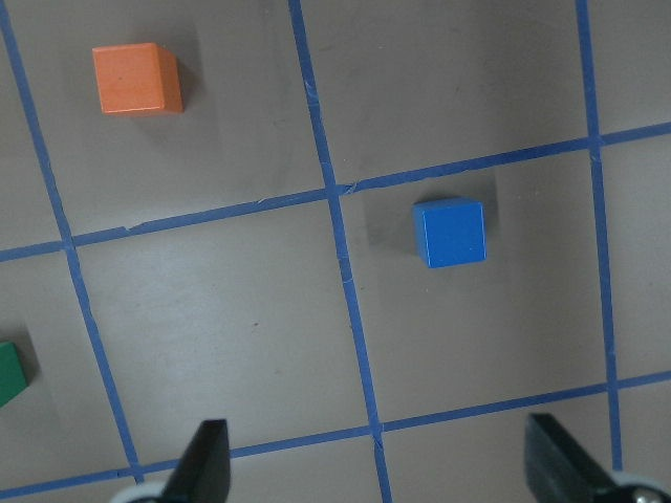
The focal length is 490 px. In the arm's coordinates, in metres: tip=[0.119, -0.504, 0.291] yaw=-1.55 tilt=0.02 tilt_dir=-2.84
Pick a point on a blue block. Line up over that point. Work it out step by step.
Blue block: at (448, 224)
Where the gripper would land: (349, 272)
Error right in the image ≈ 0.078 m
Error up in the image ≈ 0.046 m
Image right, in the arm's axes = (cos(yaw), sin(yaw)) = (cos(-1.55), sin(-1.55)) = (0.021, -1.000)
Image up, in the arm's axes = (-sin(yaw), cos(yaw)) = (1.000, 0.021)
Move = error right · image right + error up · image up = 0.078 · (0.021, -1.000) + 0.046 · (1.000, 0.021) = (0.048, -0.077) m
New position = tip + move = (0.119, -0.504) + (0.048, -0.077) = (0.167, -0.581) m
Distance to move = √(0.048² + (-0.077)²) = 0.091 m
Lined up to begin with (within 0.02 m)? 0.091 ≥ 0.02, so no
